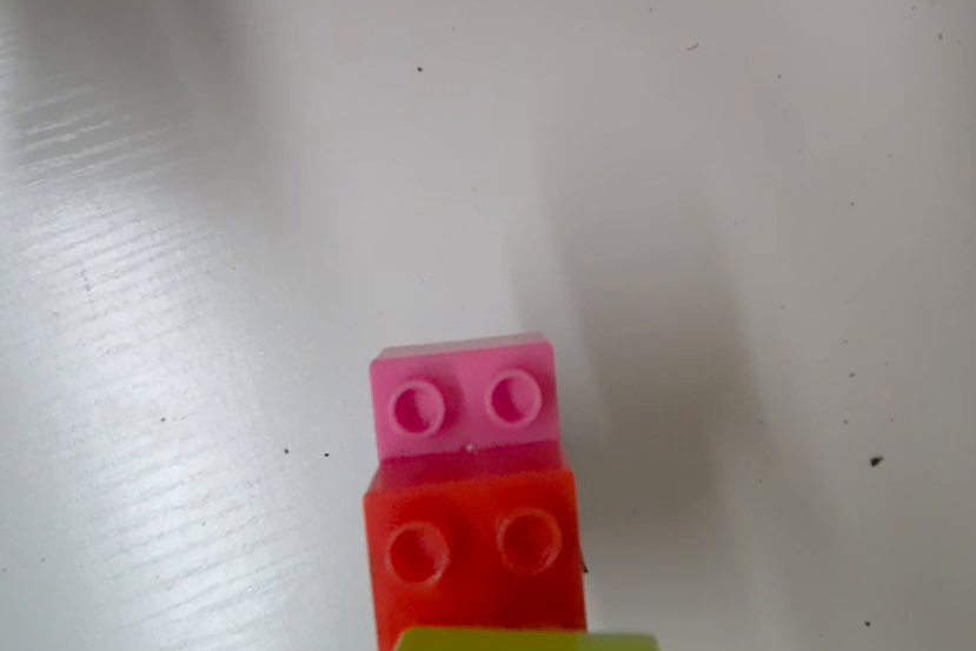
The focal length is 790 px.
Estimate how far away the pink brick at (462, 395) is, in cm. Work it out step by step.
Actual size ≈ 2.6 cm
Endpoints: (374, 405), (556, 385)
Apparent size = √((556 − 374)² + (405 − 385)²) = 183 px
Distance from the camera = focal length × actual size ÷ apparent size = 790 × 2.6 ÷ 183 = 11.2 cm
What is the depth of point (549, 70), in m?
0.23
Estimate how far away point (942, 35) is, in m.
0.23
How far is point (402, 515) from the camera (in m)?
0.11
